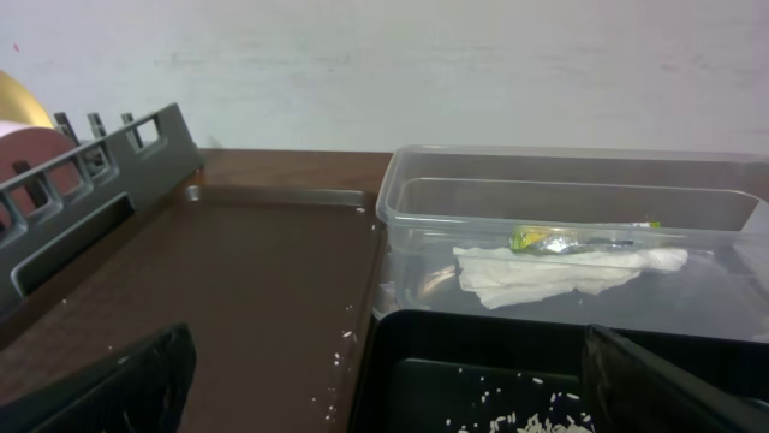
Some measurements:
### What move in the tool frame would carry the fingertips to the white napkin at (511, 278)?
Shift 107 mm to the right, 112 mm down and 202 mm forward.

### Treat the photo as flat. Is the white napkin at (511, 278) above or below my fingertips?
The white napkin at (511, 278) appears above the fingertips in the photo.

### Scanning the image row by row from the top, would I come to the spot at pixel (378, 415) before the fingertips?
Nope.

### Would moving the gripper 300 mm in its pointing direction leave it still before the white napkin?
Nope.

